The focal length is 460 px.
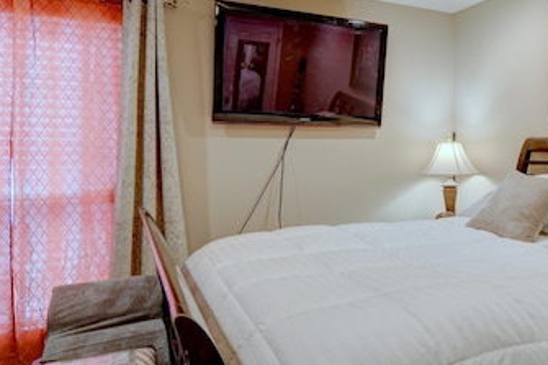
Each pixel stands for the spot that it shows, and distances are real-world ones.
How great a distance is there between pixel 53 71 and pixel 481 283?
2679 mm

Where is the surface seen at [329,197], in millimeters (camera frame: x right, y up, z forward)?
(460, -110, 3603)

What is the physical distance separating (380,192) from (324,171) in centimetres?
53

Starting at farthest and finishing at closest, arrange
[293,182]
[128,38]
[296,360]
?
[293,182] → [128,38] → [296,360]

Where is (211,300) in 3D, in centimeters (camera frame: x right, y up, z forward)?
(-20, -40, 169)

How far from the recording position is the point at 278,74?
10.9 feet

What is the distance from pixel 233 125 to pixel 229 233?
2.52 feet

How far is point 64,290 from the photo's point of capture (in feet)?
8.11

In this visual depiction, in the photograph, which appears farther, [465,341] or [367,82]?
[367,82]

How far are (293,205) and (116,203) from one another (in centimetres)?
120

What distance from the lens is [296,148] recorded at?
11.5ft

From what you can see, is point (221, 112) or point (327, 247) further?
point (221, 112)

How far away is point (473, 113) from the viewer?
3602 millimetres

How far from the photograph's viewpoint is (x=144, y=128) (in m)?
3.03

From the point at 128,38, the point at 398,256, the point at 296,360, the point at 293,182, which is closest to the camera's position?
the point at 296,360

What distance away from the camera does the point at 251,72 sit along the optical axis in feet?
10.8

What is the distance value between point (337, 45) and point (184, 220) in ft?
5.52

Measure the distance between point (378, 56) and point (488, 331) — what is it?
2790mm

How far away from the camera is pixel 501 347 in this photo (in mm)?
1103

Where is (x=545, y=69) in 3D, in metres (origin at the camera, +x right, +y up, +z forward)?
(1.92, 0.80, 2.89)

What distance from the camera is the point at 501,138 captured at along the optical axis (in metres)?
3.31

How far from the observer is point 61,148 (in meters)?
3.01

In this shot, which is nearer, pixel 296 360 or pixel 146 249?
pixel 296 360
